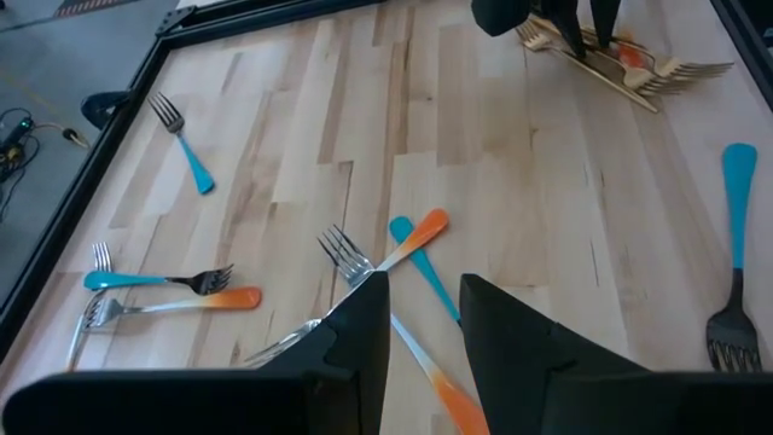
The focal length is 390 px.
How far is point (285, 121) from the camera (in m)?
0.474
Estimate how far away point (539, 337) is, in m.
0.069
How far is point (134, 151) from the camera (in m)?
0.524
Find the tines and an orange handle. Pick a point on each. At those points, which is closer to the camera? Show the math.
Tines: pixel (344, 253), depth ≈ 35.7 cm
Orange handle: pixel (453, 399), depth ≈ 27.2 cm
Compare the depths: 27.2 < 35.7
Answer: orange handle
